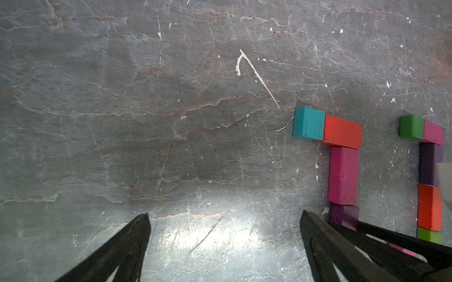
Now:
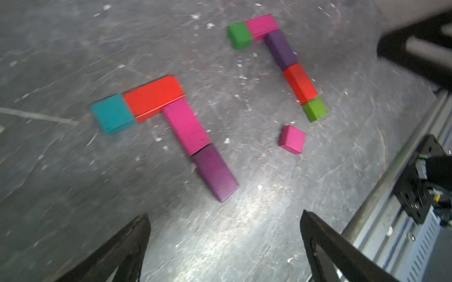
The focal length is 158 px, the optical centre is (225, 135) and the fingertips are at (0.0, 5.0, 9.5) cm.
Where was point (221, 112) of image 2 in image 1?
[364, 180]
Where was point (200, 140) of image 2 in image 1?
[351, 197]
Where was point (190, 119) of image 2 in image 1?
[353, 173]
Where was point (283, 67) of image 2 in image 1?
[423, 180]
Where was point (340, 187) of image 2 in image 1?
out of view
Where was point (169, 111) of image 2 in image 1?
[344, 154]
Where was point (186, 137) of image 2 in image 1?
[344, 186]
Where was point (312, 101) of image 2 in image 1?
[434, 232]
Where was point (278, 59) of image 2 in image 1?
[425, 171]
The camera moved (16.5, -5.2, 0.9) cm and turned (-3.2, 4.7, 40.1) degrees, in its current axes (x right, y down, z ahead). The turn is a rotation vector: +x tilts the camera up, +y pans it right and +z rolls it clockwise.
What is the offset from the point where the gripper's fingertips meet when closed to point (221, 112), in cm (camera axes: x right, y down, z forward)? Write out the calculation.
Same point in image 1: (364, 180)
Lens distortion: small
Corrected for the turn = (364, 180) rotated by (3.2, -4.7, -40.1) degrees = (337, 80)
Shift in x = 337 - 221 = 116 px
Pixels from centre = 337 - 225 = 112 px
Depth = (focal length * move right - pixels from centre * move ahead) / shift = (158 * 16.5 - 112 * 0.9) / 116 = (2607 - 100.8) / 116 = 2506.2 / 116 = 21.6 cm
Right of the camera: about -0.5 cm
Down from the camera: about -2.9 cm
From the fingertips = (right, down, depth) - fingertips = (-0.5, -2.9, 21.6) - (0.0, 5.0, 9.5) = (-0.5, -7.9, 12.1) cm
Would the fingertips close on that exact spot? no
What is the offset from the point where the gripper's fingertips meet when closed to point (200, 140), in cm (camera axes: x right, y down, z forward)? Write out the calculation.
Same point in image 1: (351, 197)
Lens distortion: small
Corrected for the turn = (351, 197) rotated by (3.2, -4.7, -40.1) degrees = (338, 100)
Shift in x = 338 - 200 = 138 px
Pixels from centre = 338 - 225 = 113 px
Depth = (focal length * move right - pixels from centre * move ahead) / shift = (158 * 16.5 - 113 * 0.9) / 138 = (2607 - 101.7) / 138 = 2505.3 / 138 = 18.2 cm
Right of the camera = (x - centre x) * depth / focal length = (200 - 225) * 18.2 / 158 = -2.9 cm
Down from the camera = (y - centre y) * depth / focal length = (140 - 135) * 18.2 / 158 = 0.6 cm
From the fingertips = (right, down, depth) - fingertips = (-2.9, 0.6, 18.2) - (0.0, 5.0, 9.5) = (-2.9, -4.4, 8.7) cm
Would the fingertips close on that exact spot? no
